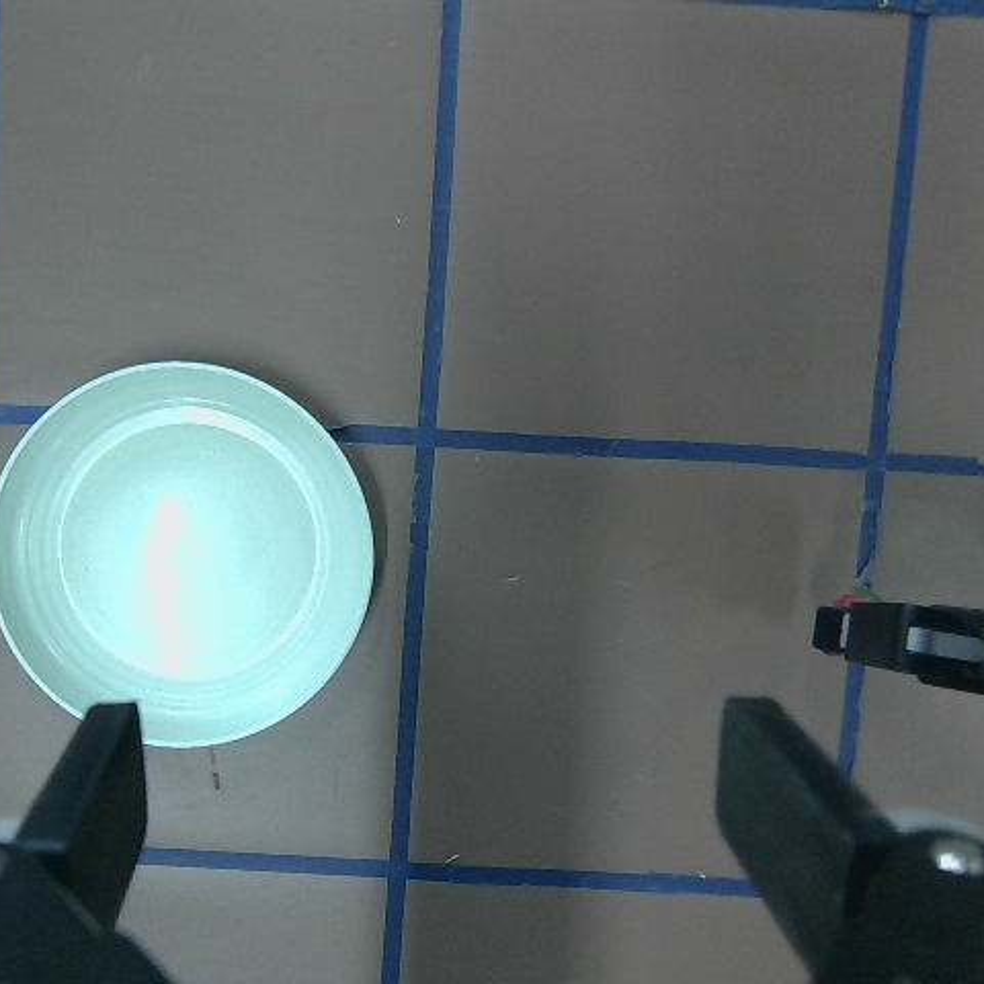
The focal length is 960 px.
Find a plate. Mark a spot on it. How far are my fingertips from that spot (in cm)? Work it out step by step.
Where the fingertips would meet: pixel (429, 721), depth: about 15.9 cm
Plate: pixel (177, 538), depth: about 50.9 cm
Ahead = object depth - fingertip depth = 50.9 - 15.9 = 35.0 cm
Right of the fingertips: about -10.9 cm
Down from the fingertips: about -1.2 cm
Distance = sqrt(ahead^2 + right^2 + down^2) = sqrt(35.0^2 + (-10.9)^2 + (-1.2)^2) = 36.7 cm
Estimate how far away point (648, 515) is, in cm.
51.3
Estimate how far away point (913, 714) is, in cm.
52.0
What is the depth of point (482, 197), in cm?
50.2
